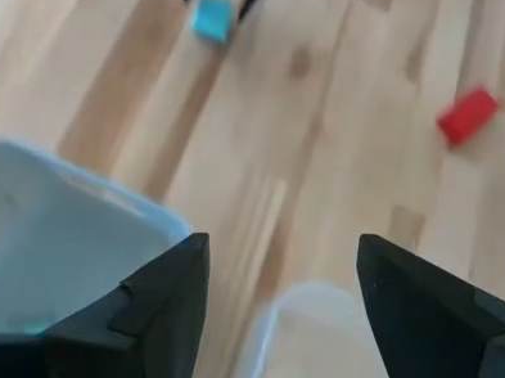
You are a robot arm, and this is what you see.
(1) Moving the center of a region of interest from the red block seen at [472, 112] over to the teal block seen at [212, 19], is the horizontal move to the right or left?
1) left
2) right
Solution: 1
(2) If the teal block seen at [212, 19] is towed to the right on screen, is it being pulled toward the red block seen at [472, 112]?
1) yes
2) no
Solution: 1
